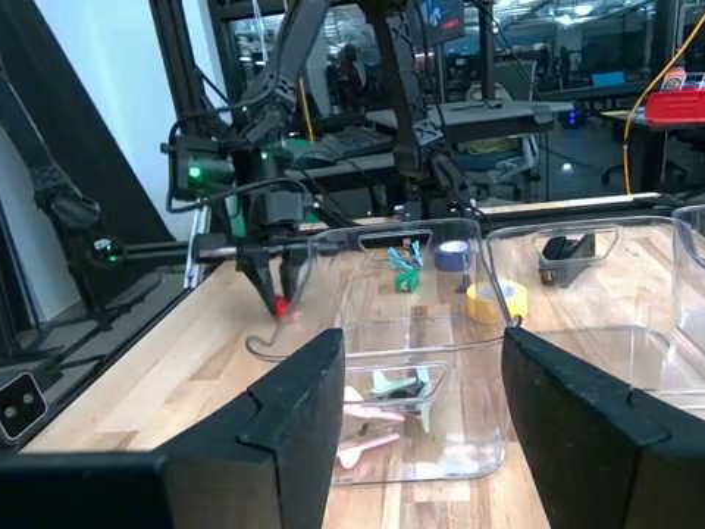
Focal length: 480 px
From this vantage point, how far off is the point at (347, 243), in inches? 24.7 in
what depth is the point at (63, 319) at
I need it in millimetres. 3087 mm
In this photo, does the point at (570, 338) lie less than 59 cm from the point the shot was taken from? yes
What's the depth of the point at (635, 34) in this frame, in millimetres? 3447 mm
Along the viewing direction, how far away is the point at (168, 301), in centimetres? 66.6 cm
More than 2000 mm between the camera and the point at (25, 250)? yes
